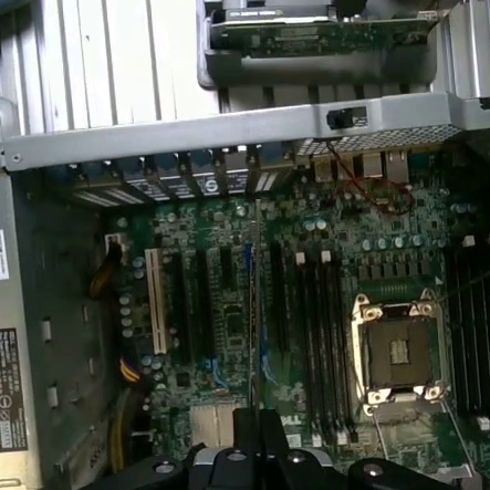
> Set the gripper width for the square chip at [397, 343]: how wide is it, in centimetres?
5.0
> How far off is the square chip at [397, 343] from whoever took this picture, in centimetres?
36.4
